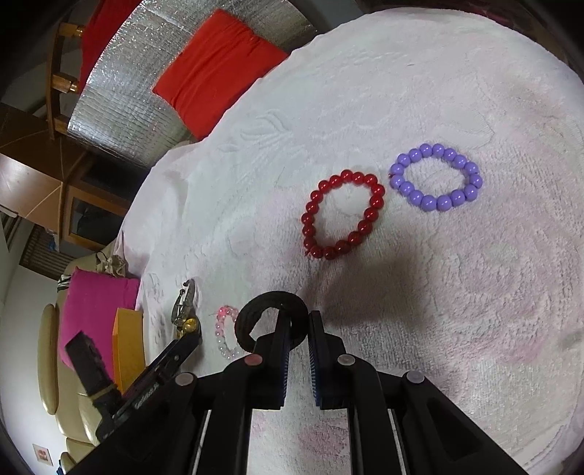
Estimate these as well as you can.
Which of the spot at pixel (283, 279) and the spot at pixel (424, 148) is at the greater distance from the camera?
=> The spot at pixel (283, 279).
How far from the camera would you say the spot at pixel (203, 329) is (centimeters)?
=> About 22.7 centimetres.
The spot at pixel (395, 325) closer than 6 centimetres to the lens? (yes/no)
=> No.
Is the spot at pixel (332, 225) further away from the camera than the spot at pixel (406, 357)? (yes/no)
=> Yes.
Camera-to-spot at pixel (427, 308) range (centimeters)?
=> About 10.1 centimetres.
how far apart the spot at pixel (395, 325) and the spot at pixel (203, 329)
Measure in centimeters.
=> About 20.0 centimetres.
